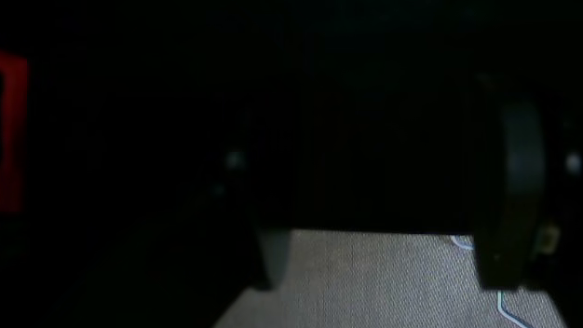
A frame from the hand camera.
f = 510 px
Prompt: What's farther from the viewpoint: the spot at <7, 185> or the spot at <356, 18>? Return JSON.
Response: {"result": "spot at <7, 185>"}

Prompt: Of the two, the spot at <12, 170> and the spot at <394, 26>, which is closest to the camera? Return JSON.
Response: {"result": "spot at <394, 26>"}

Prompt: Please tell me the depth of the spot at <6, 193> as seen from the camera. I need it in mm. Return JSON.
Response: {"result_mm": 176}

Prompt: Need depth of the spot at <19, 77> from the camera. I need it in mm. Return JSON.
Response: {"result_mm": 169}

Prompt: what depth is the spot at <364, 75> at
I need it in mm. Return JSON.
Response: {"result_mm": 148}

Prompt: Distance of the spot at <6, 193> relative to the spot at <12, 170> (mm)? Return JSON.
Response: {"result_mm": 7}

